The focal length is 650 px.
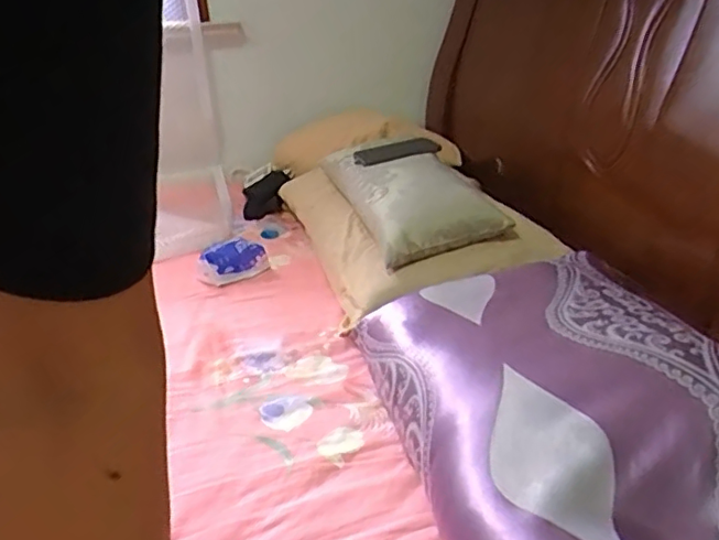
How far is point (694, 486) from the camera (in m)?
0.541

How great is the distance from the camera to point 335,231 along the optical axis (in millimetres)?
1171

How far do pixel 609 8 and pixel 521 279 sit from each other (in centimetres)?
49.9

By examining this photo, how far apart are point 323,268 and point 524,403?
2.041 ft

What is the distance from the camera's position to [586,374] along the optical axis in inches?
25.75

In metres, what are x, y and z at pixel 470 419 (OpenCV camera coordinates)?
(0.113, 0.151, 0.662)

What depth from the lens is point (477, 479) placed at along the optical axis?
593mm

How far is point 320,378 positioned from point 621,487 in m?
0.436

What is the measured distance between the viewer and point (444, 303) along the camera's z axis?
0.863 metres

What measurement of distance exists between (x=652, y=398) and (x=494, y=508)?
7.12 inches

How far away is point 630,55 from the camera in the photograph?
0.989 meters

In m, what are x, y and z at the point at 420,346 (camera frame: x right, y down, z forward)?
(0.075, 0.094, 0.804)

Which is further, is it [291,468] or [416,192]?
[416,192]

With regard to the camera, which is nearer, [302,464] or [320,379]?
[302,464]

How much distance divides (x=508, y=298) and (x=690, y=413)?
0.983 ft

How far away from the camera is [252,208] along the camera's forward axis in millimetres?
1464

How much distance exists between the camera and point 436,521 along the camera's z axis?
610 millimetres

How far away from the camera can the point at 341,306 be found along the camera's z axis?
1.058m

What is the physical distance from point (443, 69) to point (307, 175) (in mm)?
506

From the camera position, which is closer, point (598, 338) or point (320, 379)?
point (598, 338)

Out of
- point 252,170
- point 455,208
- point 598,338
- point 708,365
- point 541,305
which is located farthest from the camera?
point 252,170

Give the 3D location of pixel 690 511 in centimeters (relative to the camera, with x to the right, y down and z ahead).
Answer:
(26.7, 19.5, 52.7)

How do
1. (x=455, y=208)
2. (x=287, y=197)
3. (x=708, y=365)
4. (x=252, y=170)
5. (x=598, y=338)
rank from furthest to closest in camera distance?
(x=252, y=170), (x=287, y=197), (x=455, y=208), (x=598, y=338), (x=708, y=365)
